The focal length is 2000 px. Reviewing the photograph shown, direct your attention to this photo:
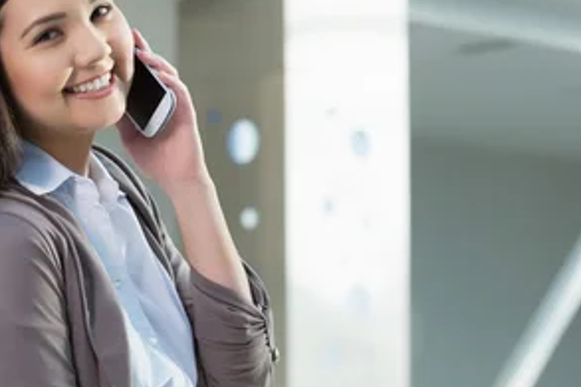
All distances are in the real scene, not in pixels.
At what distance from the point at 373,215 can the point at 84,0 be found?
7.05 m

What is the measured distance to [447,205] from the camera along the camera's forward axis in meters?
15.2

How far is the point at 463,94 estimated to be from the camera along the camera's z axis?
12914 millimetres

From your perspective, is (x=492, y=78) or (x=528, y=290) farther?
(x=528, y=290)

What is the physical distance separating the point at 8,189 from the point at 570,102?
11.3 m

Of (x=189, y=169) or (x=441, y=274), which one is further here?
(x=441, y=274)

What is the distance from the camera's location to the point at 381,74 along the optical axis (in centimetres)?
921

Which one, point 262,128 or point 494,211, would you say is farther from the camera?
point 494,211

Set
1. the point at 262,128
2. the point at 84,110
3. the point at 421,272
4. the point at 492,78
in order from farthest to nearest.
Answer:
the point at 421,272
the point at 492,78
the point at 262,128
the point at 84,110

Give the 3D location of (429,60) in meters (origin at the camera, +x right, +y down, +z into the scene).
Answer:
(0.79, -0.76, 11.44)

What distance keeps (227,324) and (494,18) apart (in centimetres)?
808

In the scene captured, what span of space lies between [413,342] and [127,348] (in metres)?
13.1

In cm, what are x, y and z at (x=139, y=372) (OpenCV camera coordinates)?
(-15, 18, 204)

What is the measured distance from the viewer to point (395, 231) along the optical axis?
9205 mm

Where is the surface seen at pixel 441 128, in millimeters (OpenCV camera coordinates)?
(1091, -474, 14483)

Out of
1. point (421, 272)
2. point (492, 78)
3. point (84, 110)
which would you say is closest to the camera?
point (84, 110)

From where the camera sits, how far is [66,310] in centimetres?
197

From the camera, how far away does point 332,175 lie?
900 cm

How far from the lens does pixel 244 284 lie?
2.25 m

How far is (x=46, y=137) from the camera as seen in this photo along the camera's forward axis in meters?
2.12

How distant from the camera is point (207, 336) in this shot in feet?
7.24

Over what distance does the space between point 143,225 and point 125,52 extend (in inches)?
7.7

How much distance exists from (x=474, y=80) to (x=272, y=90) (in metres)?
3.64
